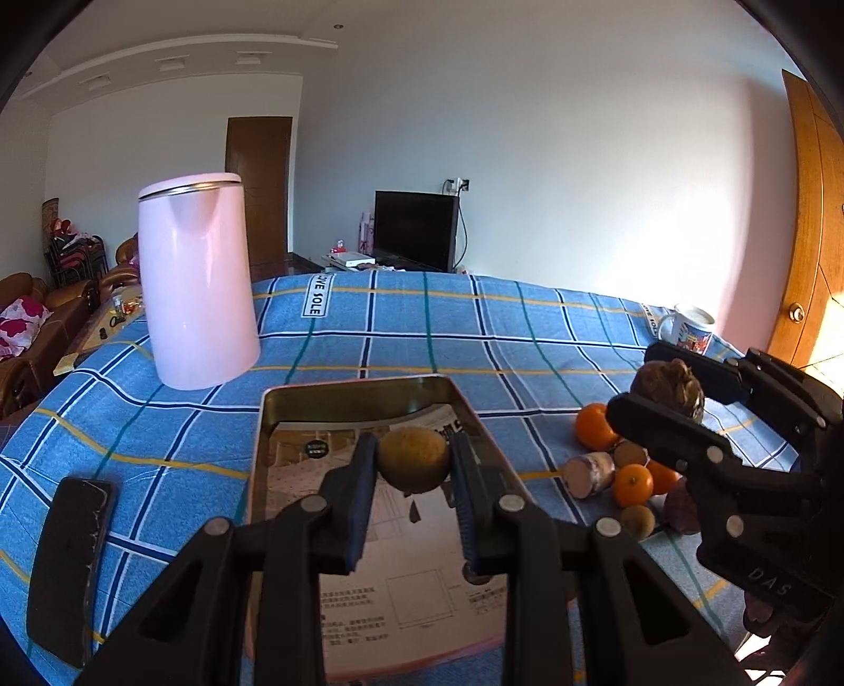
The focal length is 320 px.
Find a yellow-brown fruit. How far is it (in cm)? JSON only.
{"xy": [413, 458], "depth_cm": 10.4}
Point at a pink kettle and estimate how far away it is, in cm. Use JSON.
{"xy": [198, 280], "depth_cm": 25.0}
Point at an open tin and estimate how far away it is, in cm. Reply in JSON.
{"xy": [370, 391], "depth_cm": 25.3}
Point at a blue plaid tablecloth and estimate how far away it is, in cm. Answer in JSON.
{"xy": [422, 327], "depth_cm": 43.2}
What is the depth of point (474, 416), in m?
0.219
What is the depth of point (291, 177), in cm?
361.9
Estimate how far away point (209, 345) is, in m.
0.281
